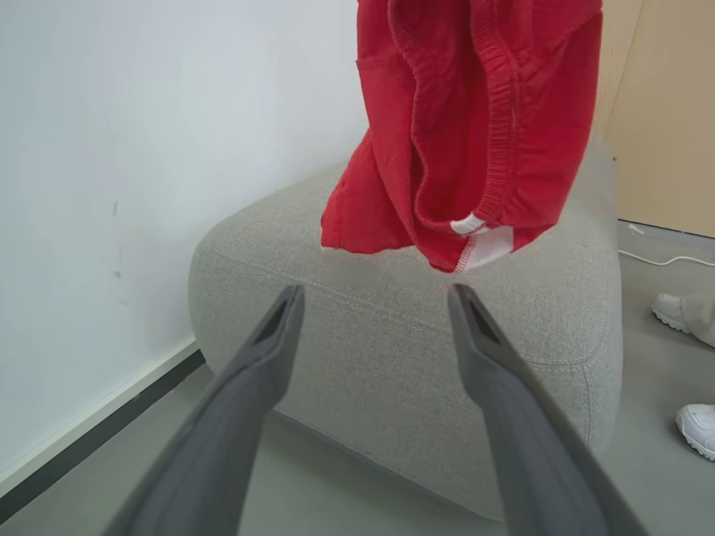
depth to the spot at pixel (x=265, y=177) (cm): 75.3
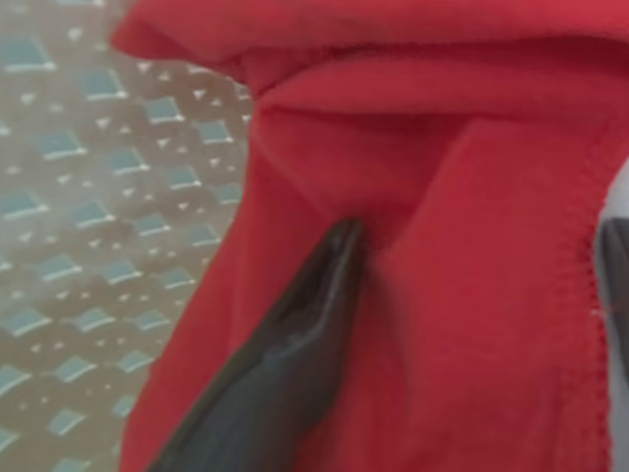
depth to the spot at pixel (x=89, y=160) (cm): 13.4
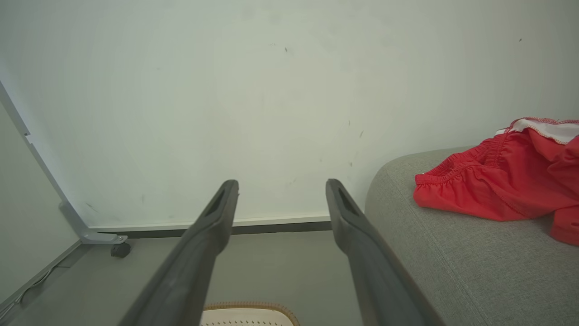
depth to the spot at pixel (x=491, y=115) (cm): 55.4
